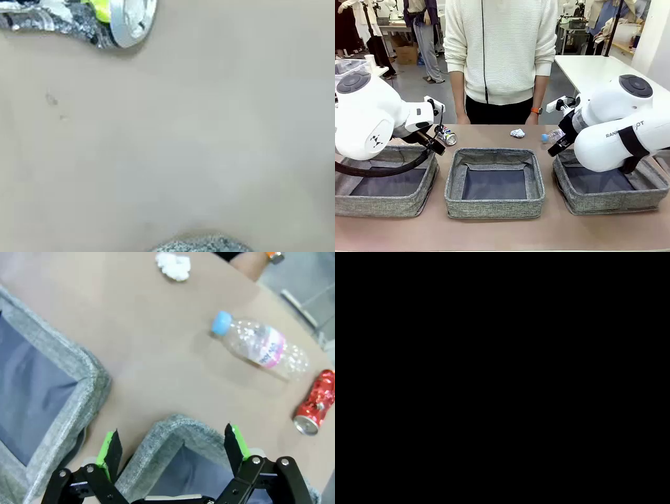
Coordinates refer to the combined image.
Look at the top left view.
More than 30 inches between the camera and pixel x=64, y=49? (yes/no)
No.
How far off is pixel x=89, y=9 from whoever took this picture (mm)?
Its depth is about 226 millimeters.
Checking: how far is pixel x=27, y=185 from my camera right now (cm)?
Close to 25.8 centimeters.
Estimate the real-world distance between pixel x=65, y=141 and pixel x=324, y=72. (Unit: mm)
Estimated: 147 millimeters.
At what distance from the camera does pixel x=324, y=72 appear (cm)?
Maybe 23.6 centimeters.
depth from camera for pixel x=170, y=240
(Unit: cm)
Estimated at 23.8 centimeters.
